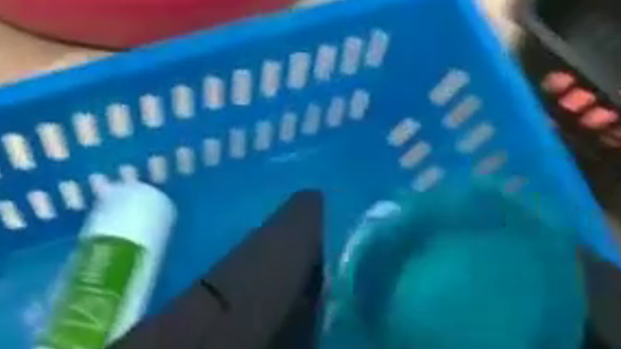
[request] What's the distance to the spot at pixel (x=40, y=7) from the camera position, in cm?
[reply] 18.5
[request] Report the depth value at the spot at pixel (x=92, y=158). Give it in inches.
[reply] 6.1
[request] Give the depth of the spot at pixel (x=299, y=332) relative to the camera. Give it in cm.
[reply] 7.8
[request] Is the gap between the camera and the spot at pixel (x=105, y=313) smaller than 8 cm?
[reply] No
